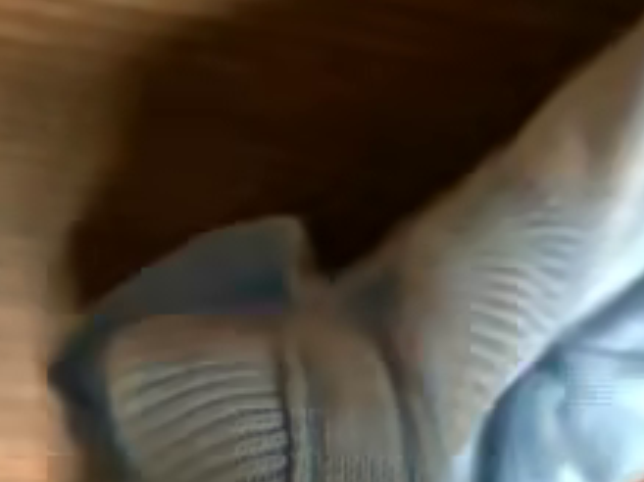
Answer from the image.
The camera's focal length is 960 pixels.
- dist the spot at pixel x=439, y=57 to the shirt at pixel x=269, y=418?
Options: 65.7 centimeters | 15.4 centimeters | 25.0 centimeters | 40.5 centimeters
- 15.4 centimeters
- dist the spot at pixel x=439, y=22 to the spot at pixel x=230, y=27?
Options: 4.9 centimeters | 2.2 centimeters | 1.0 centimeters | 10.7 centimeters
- 4.9 centimeters
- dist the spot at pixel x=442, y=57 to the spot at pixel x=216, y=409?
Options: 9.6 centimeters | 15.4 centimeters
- 15.4 centimeters
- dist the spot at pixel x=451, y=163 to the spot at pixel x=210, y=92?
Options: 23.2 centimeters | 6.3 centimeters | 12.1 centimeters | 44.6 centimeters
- 6.3 centimeters
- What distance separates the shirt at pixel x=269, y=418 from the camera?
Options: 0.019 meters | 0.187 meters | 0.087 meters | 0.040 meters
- 0.087 meters
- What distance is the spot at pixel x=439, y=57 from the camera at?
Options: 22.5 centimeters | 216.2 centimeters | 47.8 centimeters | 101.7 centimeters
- 22.5 centimeters
